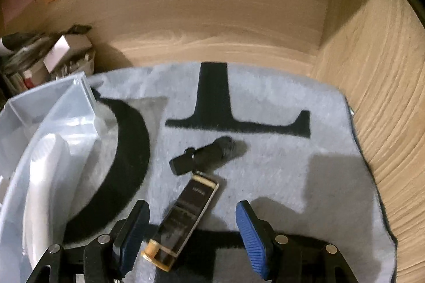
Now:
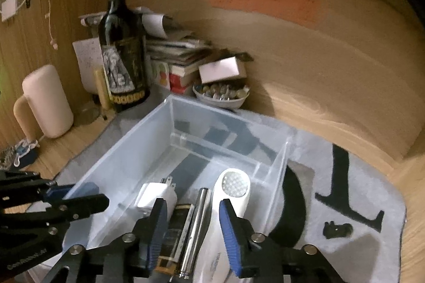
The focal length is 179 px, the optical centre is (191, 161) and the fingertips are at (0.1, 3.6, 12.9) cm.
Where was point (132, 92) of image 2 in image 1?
out of view
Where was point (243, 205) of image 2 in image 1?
[46, 165]
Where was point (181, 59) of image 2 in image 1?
[23, 63]
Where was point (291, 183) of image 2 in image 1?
[130, 122]
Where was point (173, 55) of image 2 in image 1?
[17, 64]
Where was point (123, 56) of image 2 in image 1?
out of view
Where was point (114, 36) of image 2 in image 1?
out of view
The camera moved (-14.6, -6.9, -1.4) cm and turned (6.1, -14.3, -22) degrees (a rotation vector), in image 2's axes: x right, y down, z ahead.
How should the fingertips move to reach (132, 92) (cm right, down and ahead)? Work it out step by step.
Same point in image 1: out of view, so can't triangulate
Depth by eye ≈ 27.8 cm
Right of the camera ≈ -10.0 cm
Down from the camera ≈ -11.8 cm
Offset = (right, down, depth) - fingertips = (-10.0, -11.8, 27.8) - (0.1, 3.6, 12.9) = (-10.1, -15.4, 14.9) cm
Is that point where the fingertips would close? no
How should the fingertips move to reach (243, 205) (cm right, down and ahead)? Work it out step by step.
Same point in image 1: (46, 165)
Lens distortion: too large to triangulate
Depth by eye ≈ 17.0 cm
Right of the camera ≈ 5.3 cm
Down from the camera ≈ 4.4 cm
Offset = (right, down, depth) - fingertips = (5.3, 4.4, 17.0) - (0.1, 3.6, 12.9) = (5.2, 0.8, 4.1) cm
Is that point where the fingertips would close? no
